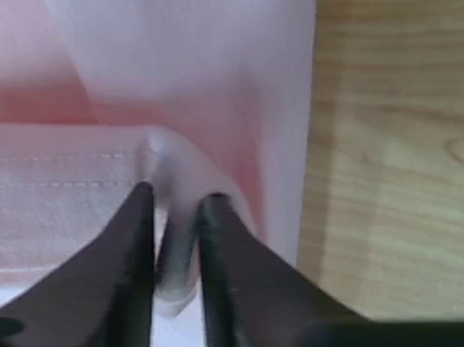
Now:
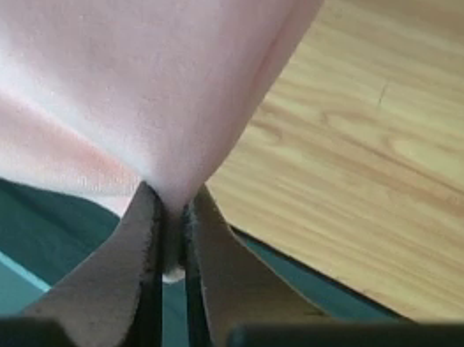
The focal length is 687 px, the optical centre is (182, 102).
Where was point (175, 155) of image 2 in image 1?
moved
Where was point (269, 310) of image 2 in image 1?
on the gripper
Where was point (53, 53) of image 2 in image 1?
out of view
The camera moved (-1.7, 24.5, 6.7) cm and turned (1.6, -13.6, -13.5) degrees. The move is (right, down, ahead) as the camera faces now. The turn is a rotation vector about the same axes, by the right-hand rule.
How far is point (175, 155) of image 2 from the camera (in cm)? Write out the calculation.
In image 1: it moved, so can't triangulate
Depth by eye ≈ 14.0 cm
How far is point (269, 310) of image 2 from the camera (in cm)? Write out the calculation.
In image 1: it moves with the camera, so can't triangulate
Depth by eye ≈ 7.8 cm
